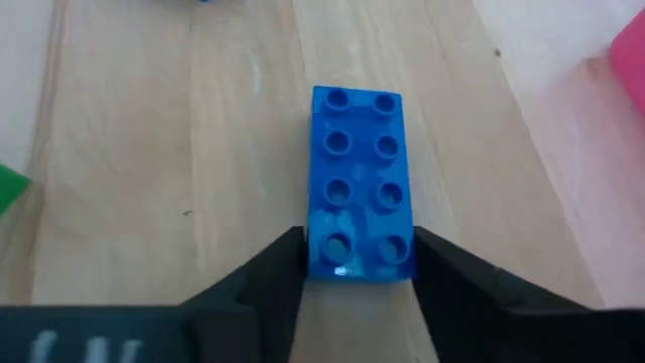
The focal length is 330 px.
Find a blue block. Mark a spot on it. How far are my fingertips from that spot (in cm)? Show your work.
Where the fingertips would meet: pixel (354, 239), depth ≈ 10.9 cm
Blue block: pixel (359, 228), depth ≈ 9.3 cm
Ahead = object depth - fingertip depth = 9.3 - 10.9 = -1.6 cm
Right of the fingertips ≈ 0.0 cm
Down from the fingertips ≈ -0.6 cm
Straight-line distance = sqrt(ahead^2 + right^2 + down^2) = sqrt((-1.6)^2 + 0.0^2 + (-0.6)^2) = 1.7 cm
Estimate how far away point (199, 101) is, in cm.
11.2
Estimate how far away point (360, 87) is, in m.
0.125
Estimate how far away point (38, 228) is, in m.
0.091
